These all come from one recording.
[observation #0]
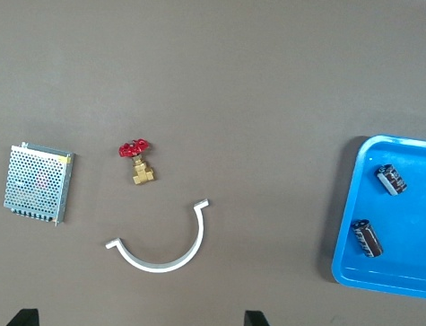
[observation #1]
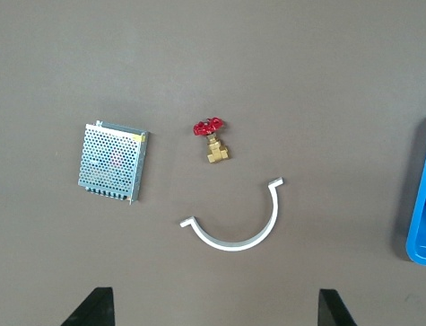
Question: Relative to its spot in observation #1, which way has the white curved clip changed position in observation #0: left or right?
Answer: left

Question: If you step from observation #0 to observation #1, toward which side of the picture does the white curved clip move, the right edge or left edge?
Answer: right edge

